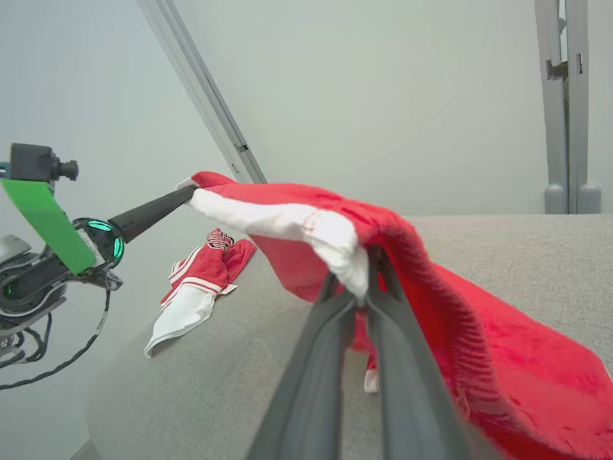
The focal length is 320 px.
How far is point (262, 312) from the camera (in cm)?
44.9
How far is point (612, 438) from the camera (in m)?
0.18
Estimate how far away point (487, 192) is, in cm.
78.3
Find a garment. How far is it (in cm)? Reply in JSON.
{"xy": [205, 272], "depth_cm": 54.4}
